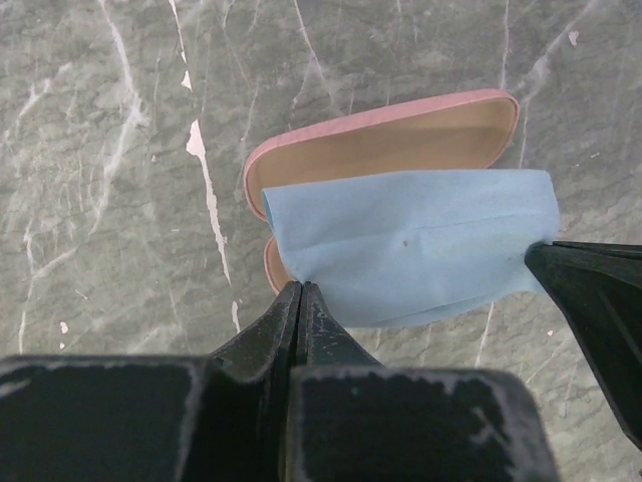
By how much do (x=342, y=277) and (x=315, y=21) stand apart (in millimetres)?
176

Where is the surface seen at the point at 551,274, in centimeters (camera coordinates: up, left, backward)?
(-1.3, -9.4, -15.8)

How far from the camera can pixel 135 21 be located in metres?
0.230

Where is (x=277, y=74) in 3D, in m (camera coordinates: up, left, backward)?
(0.104, 0.026, -0.242)

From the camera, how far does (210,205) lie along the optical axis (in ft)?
0.792

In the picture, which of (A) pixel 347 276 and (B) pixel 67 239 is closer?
(A) pixel 347 276

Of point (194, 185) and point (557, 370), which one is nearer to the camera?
point (194, 185)

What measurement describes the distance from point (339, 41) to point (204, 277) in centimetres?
17.0

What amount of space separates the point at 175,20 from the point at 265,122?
0.079 meters

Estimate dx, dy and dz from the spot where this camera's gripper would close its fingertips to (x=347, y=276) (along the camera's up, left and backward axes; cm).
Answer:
(0.6, -1.0, -0.6)

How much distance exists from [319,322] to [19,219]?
219 millimetres

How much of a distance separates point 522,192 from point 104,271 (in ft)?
0.756

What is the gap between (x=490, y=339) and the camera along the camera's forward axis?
0.888 ft

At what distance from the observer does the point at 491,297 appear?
170 millimetres

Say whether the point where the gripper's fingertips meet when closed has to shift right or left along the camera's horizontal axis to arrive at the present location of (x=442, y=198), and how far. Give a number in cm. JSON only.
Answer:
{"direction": "right", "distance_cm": 5.0}

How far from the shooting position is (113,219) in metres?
0.234

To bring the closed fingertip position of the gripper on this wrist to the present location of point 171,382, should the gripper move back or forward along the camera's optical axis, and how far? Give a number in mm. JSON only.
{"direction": "back", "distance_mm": 117}

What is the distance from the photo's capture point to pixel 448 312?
16.7 cm

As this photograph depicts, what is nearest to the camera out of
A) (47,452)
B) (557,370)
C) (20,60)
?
(47,452)

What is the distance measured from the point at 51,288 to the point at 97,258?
3.2 centimetres

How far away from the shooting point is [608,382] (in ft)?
0.473

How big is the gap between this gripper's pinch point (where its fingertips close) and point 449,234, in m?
0.057

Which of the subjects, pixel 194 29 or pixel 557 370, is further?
pixel 557 370

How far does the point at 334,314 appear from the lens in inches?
6.22

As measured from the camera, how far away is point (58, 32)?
225 millimetres

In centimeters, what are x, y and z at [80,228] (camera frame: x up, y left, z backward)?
(0.9, 14.3, -23.2)

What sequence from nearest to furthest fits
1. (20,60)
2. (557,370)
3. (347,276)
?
(347,276)
(20,60)
(557,370)
